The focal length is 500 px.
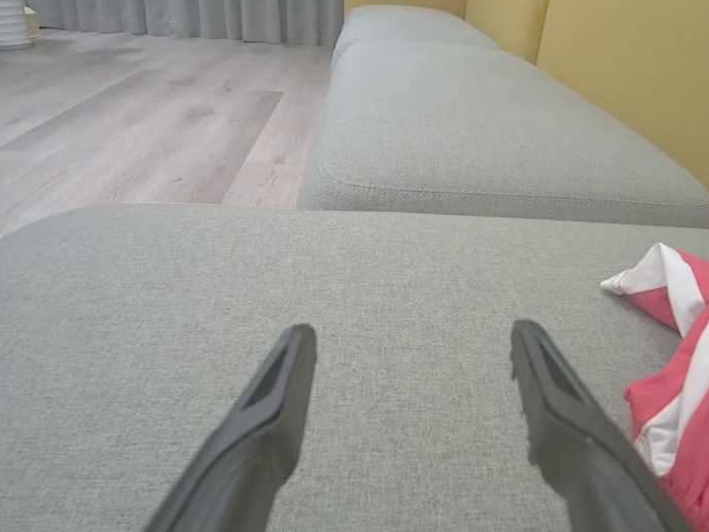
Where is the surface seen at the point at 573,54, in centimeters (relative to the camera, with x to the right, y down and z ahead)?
(55.6, -53.9, 122.8)

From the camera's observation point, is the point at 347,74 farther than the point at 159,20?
No

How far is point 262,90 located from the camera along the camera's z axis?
2.392 m

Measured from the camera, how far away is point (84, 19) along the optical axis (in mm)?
3592

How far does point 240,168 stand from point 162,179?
0.221 m

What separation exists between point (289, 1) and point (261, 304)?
12.131ft

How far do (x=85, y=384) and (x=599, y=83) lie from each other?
1.166m

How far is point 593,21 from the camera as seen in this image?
1.131m

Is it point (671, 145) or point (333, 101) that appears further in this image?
point (333, 101)

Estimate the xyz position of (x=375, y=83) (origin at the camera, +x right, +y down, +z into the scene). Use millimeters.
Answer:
(42, -341, 948)

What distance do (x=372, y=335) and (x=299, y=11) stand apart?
3731 millimetres

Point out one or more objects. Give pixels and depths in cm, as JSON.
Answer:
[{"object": "grey cushion", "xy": [166, 396], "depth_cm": 24.6}]

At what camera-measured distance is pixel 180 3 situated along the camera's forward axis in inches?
138.99

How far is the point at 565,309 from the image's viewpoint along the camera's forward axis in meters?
0.301

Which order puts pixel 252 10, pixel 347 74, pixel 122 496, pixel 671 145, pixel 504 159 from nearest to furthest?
pixel 122 496
pixel 504 159
pixel 671 145
pixel 347 74
pixel 252 10

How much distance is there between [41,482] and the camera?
20.8cm

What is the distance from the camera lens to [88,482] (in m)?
0.207

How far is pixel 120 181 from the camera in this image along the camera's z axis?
56.26 inches
